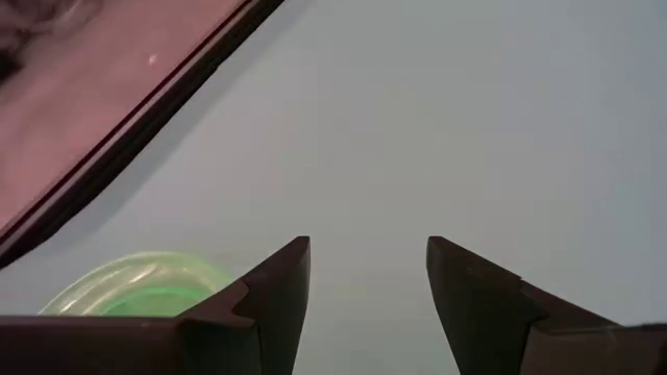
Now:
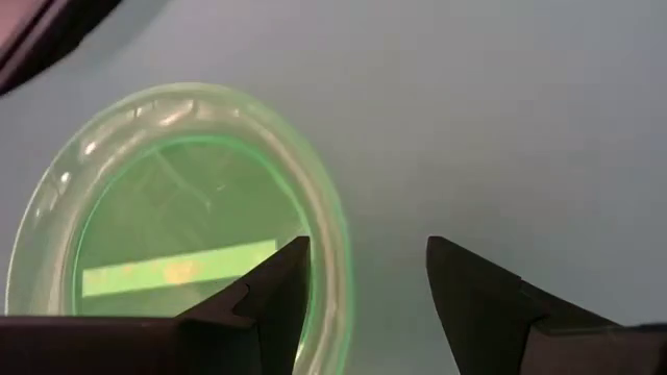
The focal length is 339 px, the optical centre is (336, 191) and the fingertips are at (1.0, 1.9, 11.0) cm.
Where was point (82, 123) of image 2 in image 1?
[66, 286]
